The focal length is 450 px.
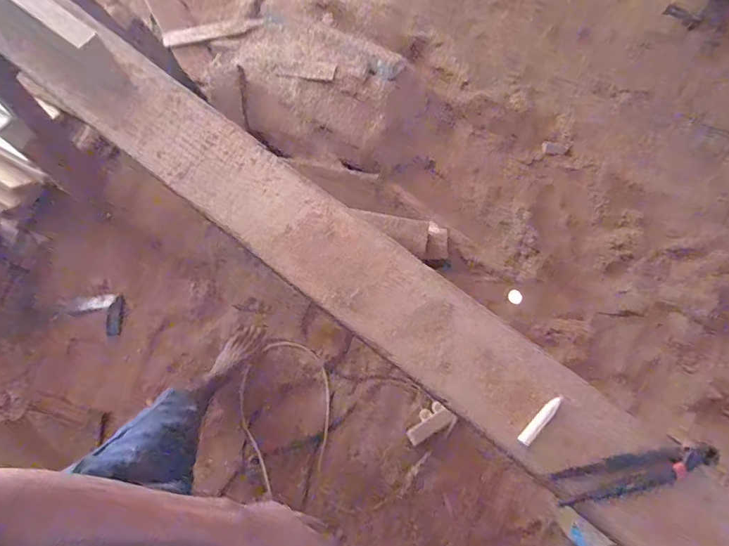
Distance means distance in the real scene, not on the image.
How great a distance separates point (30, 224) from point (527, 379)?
1425 millimetres

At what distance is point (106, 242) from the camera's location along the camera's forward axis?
4.682 ft

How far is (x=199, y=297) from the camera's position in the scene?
4.698 feet

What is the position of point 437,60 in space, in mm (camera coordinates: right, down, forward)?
(284, -826, 1734)

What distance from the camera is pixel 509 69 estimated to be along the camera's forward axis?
1.77 meters

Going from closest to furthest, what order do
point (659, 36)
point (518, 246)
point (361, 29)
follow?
1. point (518, 246)
2. point (361, 29)
3. point (659, 36)

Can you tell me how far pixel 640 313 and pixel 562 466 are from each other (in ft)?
3.45

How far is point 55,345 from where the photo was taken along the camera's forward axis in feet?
4.42

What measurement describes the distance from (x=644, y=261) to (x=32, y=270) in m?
1.92

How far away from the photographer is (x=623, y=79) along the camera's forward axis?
173.5cm

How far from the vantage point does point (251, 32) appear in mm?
1576

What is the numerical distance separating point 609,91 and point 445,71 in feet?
2.12

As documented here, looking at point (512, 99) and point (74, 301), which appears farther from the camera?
point (512, 99)

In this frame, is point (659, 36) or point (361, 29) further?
point (659, 36)

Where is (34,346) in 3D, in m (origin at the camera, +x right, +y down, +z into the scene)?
(-0.969, 0.216, 1.339)

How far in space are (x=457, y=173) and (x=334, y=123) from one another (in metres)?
0.47

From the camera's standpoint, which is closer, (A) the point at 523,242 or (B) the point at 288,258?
(B) the point at 288,258

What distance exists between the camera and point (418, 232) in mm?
1326

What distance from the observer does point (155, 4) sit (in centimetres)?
167.4

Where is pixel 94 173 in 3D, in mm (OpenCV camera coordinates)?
(-789, -290, 1330)

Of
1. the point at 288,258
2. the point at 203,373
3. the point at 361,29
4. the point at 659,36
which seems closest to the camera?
the point at 288,258

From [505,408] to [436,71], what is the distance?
58.83 inches

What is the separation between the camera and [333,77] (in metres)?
1.50
